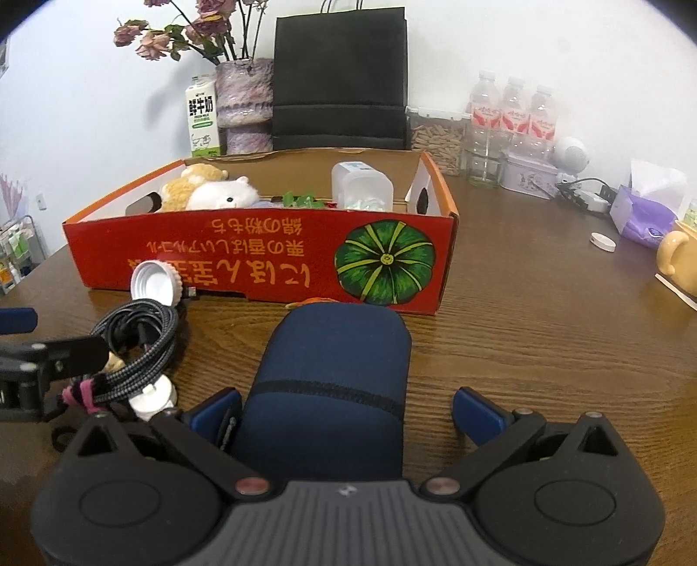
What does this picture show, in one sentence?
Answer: A robot gripper is positioned around a navy blue case on a wooden table, with a red box of small items behind it.
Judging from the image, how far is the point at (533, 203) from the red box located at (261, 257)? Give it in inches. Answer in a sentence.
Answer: The distance separating the point at (533, 203) and the red box located at (261, 257) is roughly 18.4 inches.
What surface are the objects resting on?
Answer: A brown wooden table
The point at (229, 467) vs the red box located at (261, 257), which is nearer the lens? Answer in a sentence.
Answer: From the camera's viewpoint, the closer of the point at (229, 467) and the red box located at (261, 257) is the point at (229, 467).
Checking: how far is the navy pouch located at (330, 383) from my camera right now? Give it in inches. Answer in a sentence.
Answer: The depth of the navy pouch located at (330, 383) is 4.9 inches.
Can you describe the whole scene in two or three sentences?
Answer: A black gripper with blue pads reaches toward a dark blue case with a black band, and a coiled cable and white caps lie to the left. Behind the case is an open red cardboard box with upside-down Japanese text, holding plush toys and a clear plastic bottle. Farther back are a vase of pink flowers, a black paper bag, clear bottles with red and white labels, and a purple tissue pack.
